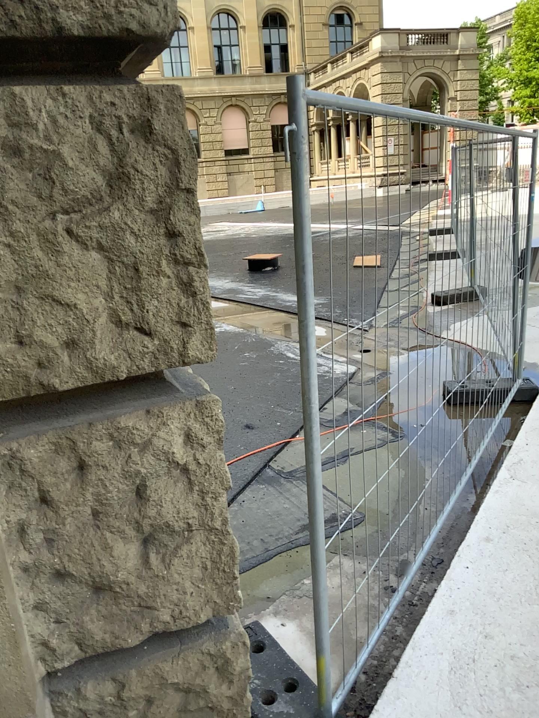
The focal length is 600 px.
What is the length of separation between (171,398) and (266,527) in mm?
2300

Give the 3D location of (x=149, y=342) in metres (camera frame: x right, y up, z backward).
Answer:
(-0.20, 0.02, -0.98)

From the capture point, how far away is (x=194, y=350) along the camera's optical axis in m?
1.01

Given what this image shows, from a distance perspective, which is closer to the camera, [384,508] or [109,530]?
[109,530]

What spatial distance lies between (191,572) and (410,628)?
59.9 inches

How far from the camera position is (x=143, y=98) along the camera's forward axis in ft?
2.91

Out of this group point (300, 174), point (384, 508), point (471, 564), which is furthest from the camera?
point (384, 508)

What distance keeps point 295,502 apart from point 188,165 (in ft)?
9.00

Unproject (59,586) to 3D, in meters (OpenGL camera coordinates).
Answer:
(-0.36, -0.39, -1.03)

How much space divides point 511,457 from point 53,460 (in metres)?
3.11

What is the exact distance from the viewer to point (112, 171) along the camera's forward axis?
90 centimetres

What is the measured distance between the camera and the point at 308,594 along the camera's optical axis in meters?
2.59

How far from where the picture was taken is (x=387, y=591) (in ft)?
8.69

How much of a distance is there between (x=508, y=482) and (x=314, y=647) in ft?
5.71

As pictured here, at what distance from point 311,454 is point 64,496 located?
0.74 metres

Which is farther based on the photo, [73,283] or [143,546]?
[143,546]

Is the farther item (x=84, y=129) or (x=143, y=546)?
(x=143, y=546)

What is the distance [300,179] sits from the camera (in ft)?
4.44

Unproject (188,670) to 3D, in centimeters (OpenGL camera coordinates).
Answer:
(-16, -61, -117)

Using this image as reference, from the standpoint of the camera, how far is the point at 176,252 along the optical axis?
961 millimetres

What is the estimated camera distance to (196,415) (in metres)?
1.03

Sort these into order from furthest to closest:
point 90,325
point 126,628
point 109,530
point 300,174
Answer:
point 300,174
point 126,628
point 109,530
point 90,325

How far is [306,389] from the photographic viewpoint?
4.91ft
